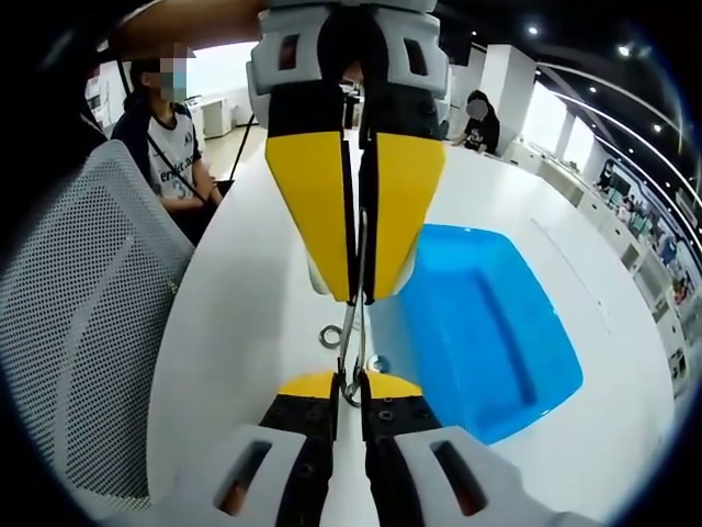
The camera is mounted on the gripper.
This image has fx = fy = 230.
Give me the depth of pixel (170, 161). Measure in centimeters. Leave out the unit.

50.4

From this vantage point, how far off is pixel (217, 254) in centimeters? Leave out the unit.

20.7

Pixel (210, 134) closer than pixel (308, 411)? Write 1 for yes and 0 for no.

0

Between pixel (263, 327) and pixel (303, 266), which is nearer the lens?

pixel (263, 327)

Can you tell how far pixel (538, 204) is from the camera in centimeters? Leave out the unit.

46.4

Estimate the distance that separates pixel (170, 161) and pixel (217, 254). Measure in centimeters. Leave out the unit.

62.3

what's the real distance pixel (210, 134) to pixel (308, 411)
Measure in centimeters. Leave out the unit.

445.4

